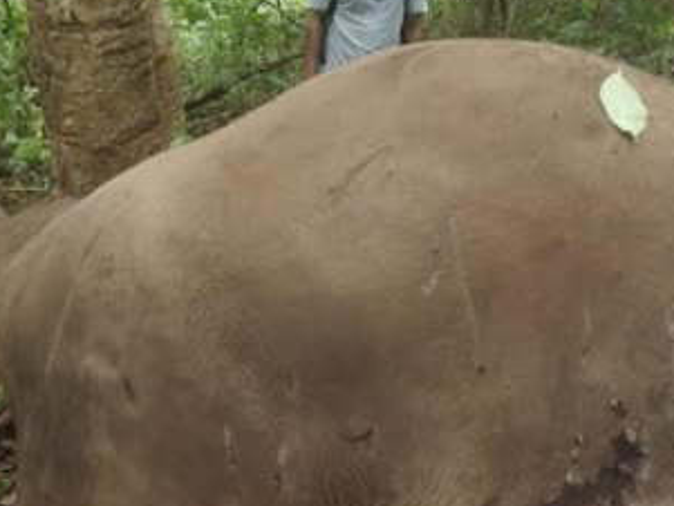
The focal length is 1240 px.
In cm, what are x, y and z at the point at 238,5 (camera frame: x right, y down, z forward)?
(-63, -159, 801)

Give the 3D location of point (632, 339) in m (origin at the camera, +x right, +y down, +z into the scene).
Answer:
(0.54, 0.16, 2.23)

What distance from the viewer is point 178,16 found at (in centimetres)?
786

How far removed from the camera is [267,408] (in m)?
2.26

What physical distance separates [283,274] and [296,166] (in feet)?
0.81

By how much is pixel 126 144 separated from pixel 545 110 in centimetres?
168

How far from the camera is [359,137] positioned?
243cm

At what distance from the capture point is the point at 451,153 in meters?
2.37

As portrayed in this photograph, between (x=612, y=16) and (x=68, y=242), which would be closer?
(x=68, y=242)

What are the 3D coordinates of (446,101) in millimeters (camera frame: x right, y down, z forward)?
(217, -298, 2447)

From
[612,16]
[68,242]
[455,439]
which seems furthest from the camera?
[612,16]

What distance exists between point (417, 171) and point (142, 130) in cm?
161

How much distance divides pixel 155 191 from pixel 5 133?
4.30 m

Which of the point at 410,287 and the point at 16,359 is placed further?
the point at 16,359

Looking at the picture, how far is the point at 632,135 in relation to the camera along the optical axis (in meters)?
2.41

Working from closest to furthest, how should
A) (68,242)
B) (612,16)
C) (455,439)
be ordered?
(455,439) → (68,242) → (612,16)

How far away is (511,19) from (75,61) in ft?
14.7

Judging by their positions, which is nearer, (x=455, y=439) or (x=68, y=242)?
(x=455, y=439)

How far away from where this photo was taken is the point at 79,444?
246 centimetres

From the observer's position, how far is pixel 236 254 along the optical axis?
2352mm

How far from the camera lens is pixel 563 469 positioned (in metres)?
2.18

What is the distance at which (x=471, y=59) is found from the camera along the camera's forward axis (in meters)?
2.53

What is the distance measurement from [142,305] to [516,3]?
5847 millimetres
